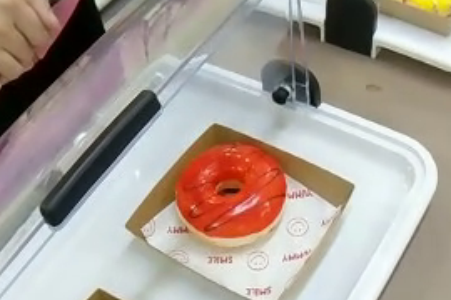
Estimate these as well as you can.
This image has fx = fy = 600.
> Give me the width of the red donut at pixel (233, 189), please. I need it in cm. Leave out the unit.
8.8
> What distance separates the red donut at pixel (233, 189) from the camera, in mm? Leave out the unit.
501
